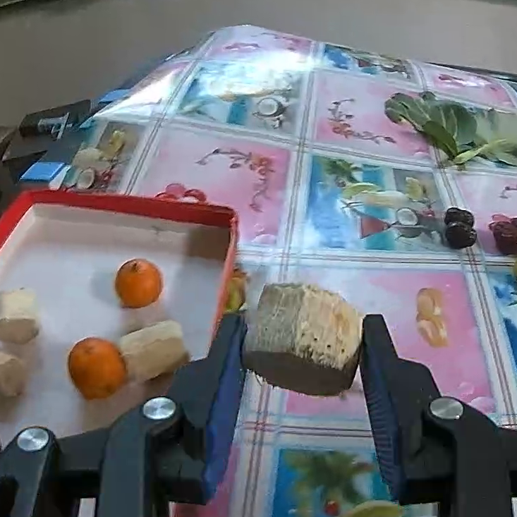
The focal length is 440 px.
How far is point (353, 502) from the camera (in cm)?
18.6
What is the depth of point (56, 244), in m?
0.322
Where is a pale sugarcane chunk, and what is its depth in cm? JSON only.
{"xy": [305, 333], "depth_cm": 10.2}
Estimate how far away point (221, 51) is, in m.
0.551
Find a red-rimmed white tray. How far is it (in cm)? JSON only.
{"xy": [58, 244], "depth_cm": 32.2}
